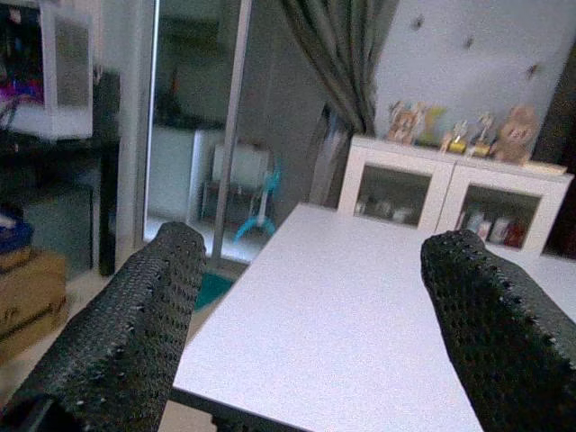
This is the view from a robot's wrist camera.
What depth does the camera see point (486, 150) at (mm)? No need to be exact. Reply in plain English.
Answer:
The depth is 1468 mm.
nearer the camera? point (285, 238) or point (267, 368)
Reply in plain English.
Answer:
Closer: point (267, 368)
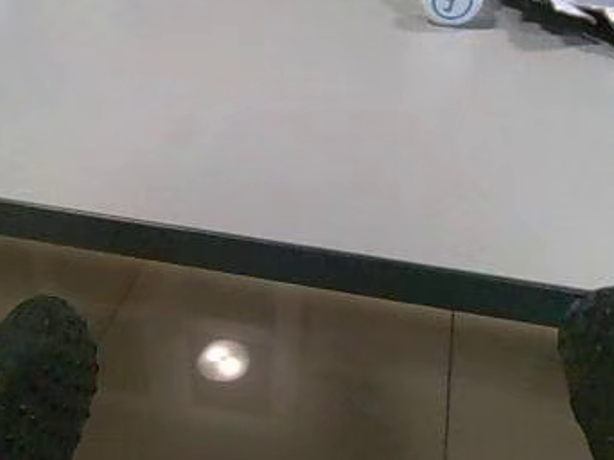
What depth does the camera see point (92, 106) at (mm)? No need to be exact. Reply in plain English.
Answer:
The depth is 325 mm.
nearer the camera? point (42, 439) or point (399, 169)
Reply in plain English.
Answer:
Closer: point (42, 439)
